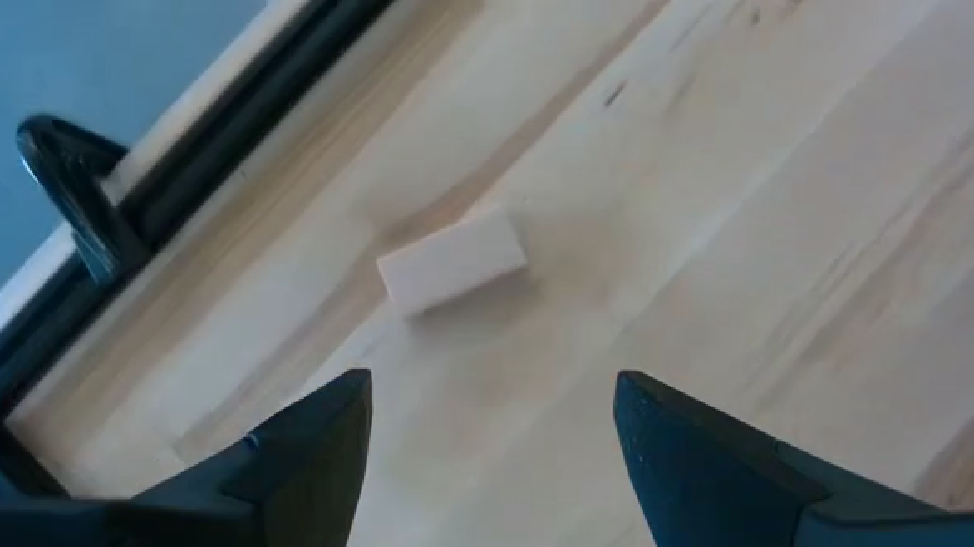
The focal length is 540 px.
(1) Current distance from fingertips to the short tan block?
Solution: 13.2 centimetres.
